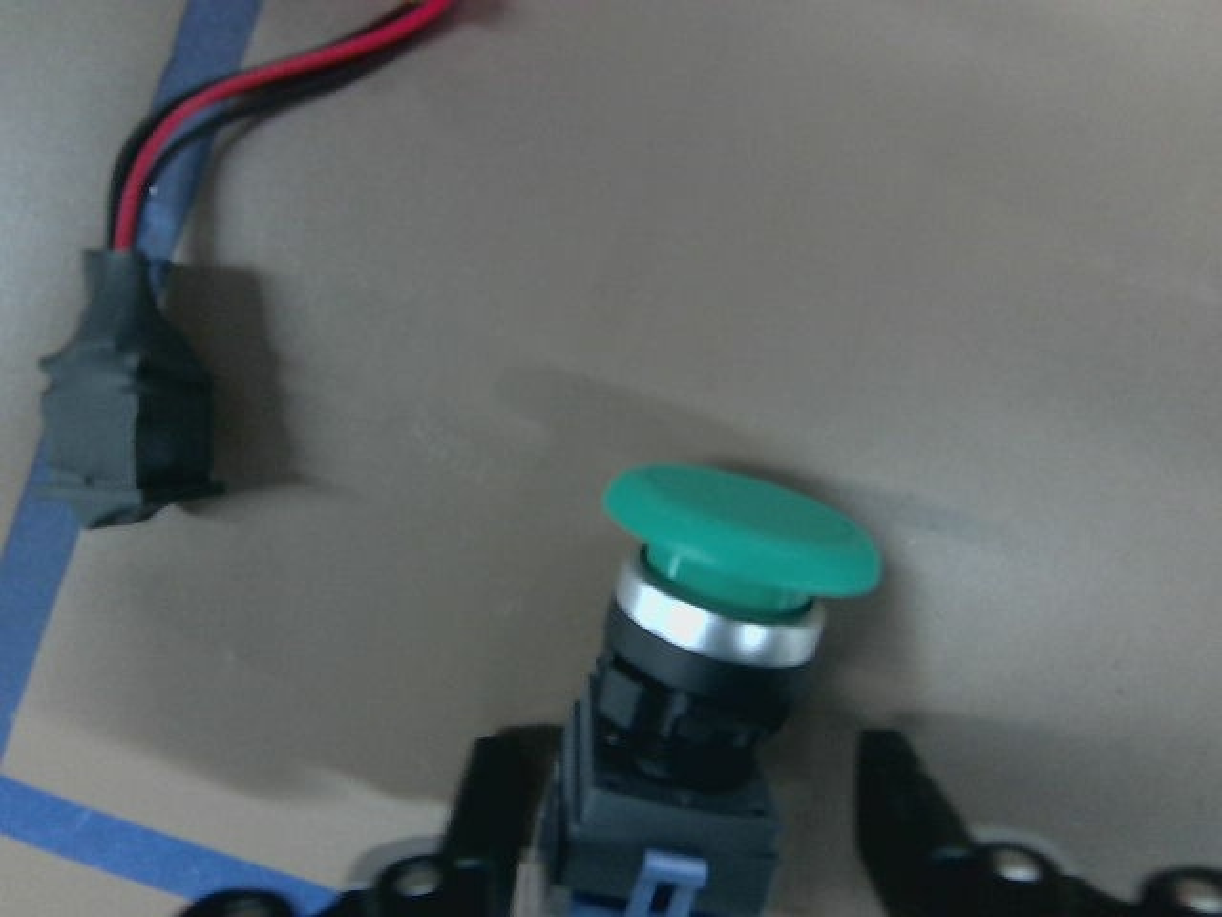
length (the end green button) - 1.5 inches
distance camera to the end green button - 4.5 inches
